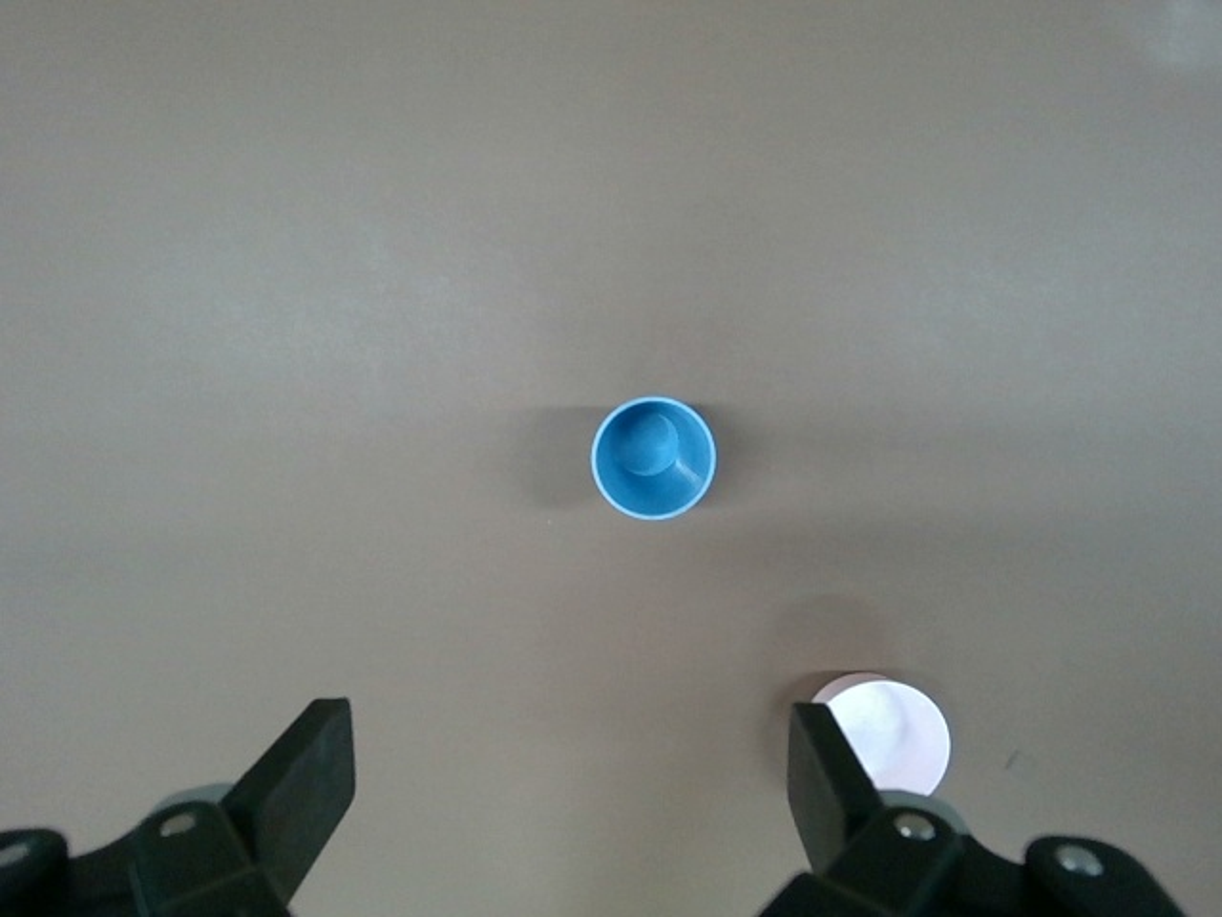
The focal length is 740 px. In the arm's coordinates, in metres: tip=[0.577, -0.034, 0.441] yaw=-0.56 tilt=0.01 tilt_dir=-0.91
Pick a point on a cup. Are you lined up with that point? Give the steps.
Cup: at (652, 453)
Where the gripper would land: (598, 492)
Error right in the image ≈ 0.044 m
Error up in the image ≈ 0.032 m
Image right, in the arm's axes = (cos(yaw), sin(yaw)) = (cos(-0.56), sin(-0.56)) = (0.847, -0.531)
Image up, in the arm's axes = (-sin(yaw), cos(yaw)) = (0.531, 0.847)
Move = error right * image right + error up * image up = 0.044 * (0.847, -0.531) + 0.032 * (0.531, 0.847) = (0.054, 0.004) m
New position = tip + move = (0.577, -0.034) + (0.054, 0.004) = (0.631, -0.030) m
Distance to move = sqrt(0.054^2 + 0.004^2) = 0.054 m
Lined up (within 0.02 m)? 0.054 >= 0.02, so no
